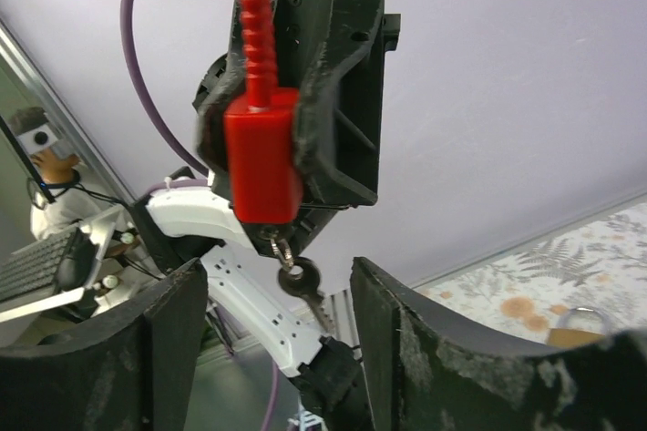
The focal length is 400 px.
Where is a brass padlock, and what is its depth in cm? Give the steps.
Pixel: (565, 337)
Endpoints: (549, 333), (609, 319)
Size in the image = sqrt((609 - 549)^2 + (333 - 319)^2) = 62 px
True size: about 7.9 cm
Distance = focal length * true size / size in the image = 400 * 7.9 / 62 = 51.0 cm
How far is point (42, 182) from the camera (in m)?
0.591
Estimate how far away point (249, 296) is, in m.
0.520
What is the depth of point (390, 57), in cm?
65.6
